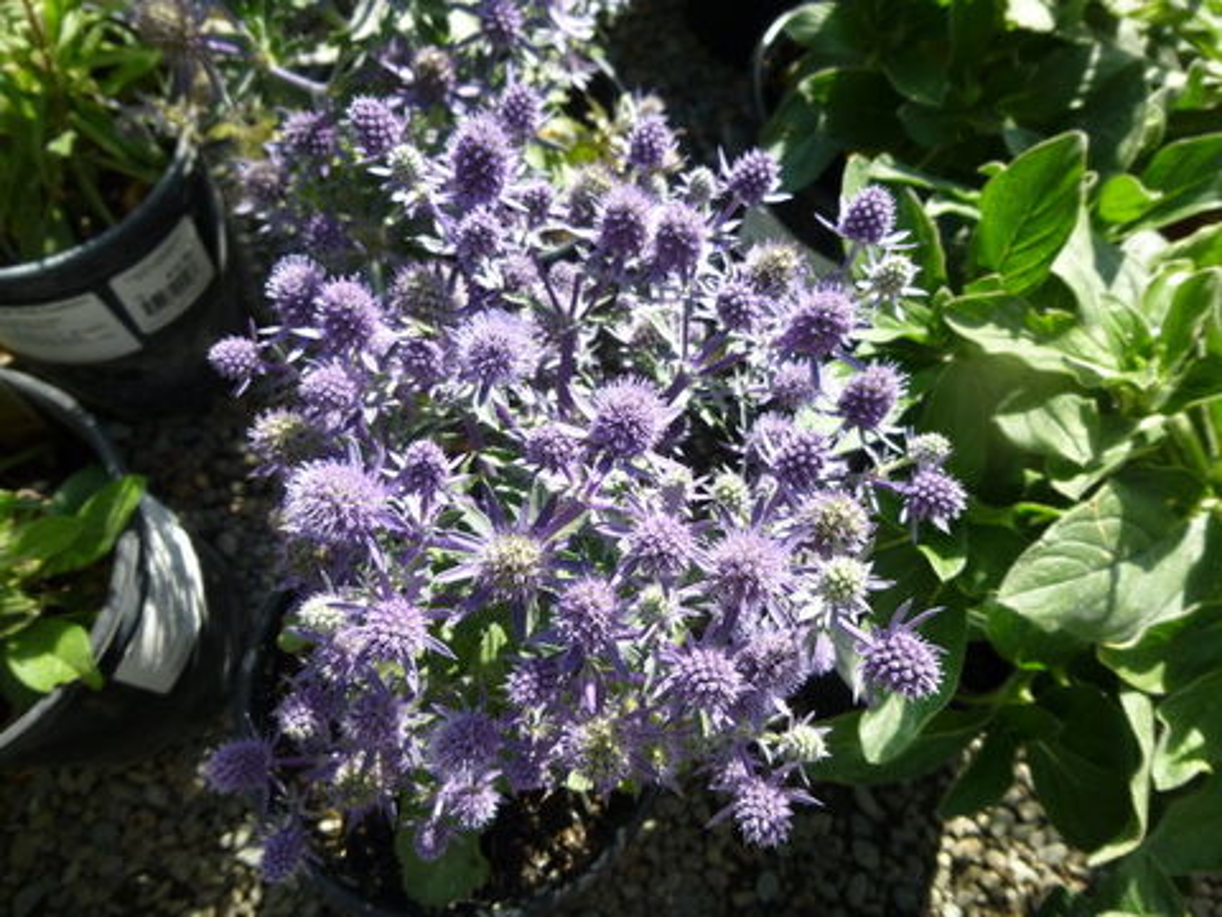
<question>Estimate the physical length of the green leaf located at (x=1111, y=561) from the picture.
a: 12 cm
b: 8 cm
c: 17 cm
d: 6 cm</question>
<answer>b</answer>
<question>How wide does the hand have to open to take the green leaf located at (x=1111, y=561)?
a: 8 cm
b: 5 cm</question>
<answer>b</answer>
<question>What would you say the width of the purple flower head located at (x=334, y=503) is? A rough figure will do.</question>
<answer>3 cm</answer>
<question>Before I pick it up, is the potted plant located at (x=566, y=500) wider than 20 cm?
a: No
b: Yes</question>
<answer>b</answer>
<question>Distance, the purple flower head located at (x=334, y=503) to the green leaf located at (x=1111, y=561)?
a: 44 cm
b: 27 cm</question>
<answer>b</answer>
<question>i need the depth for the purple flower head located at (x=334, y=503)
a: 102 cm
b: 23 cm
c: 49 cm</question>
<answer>c</answer>
